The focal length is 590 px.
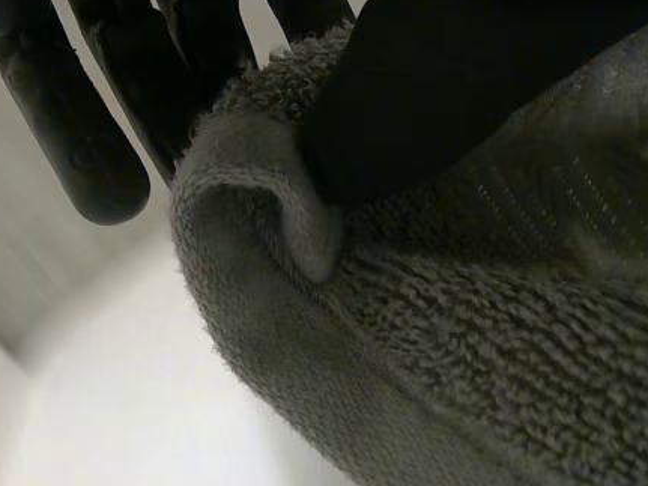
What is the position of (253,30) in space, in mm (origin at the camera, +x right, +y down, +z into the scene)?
(-70, -210, 569)

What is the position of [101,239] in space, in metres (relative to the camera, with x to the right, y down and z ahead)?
(-0.230, -0.003, 0.592)

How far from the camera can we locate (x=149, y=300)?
62.6cm

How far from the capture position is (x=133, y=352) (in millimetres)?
565

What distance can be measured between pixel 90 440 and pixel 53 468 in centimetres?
4.2

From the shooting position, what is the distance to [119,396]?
0.51 metres

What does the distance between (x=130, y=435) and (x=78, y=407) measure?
12.6 centimetres

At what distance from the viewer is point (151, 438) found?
0.42m

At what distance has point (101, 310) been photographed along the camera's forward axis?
61.6cm

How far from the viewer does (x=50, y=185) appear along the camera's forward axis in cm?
56.0

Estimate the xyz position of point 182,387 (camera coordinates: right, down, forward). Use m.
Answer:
(-0.110, 0.112, 0.454)

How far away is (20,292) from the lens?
23.03 inches

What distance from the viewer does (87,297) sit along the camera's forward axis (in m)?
0.61

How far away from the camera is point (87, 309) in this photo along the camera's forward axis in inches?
24.06
